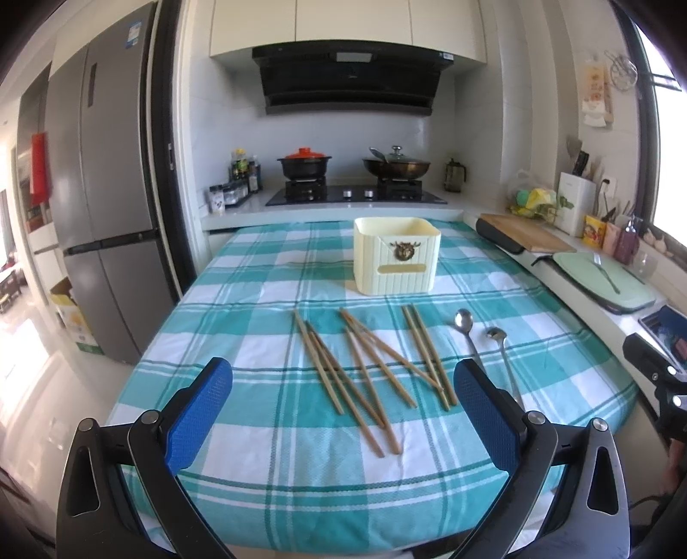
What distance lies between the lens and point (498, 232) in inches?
28.15

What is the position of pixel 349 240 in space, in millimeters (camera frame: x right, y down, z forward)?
(23, -132, 789)

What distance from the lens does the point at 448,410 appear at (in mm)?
283

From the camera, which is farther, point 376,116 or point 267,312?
point 376,116

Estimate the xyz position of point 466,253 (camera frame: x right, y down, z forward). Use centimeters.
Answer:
(36.2, -9.0, 70.6)

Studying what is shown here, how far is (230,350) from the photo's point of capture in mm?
385

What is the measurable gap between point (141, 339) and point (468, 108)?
2129 millimetres

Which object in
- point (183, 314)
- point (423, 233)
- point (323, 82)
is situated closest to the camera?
point (183, 314)

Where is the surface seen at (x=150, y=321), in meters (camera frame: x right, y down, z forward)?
(-0.931, 0.181, 1.042)

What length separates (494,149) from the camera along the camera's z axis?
3.106 ft

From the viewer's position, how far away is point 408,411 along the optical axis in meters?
0.289

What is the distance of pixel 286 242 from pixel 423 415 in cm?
63.2

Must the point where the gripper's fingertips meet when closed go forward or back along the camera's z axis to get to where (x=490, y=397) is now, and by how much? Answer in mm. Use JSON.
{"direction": "back", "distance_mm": 54}

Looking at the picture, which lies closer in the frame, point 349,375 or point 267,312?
point 349,375

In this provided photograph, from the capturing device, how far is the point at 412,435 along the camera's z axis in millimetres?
259

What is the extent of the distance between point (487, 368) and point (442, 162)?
1389 millimetres

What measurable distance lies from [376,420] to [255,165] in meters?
1.356

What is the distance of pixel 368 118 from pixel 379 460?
150.1 cm

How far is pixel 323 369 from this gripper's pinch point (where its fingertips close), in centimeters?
24.1

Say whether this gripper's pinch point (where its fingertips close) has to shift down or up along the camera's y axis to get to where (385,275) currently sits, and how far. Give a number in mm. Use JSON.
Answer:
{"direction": "up", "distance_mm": 52}

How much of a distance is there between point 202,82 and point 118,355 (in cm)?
157.4

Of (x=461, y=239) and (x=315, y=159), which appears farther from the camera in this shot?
(x=315, y=159)

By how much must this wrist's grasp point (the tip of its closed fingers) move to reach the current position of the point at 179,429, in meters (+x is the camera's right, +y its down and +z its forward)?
(-0.051, 0.011, -0.067)

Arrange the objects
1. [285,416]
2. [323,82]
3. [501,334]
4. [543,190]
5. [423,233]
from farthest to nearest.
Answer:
[323,82]
[543,190]
[423,233]
[501,334]
[285,416]

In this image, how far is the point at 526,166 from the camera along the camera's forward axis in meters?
0.919

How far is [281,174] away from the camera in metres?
1.373

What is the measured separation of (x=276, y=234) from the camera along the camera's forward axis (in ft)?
2.785
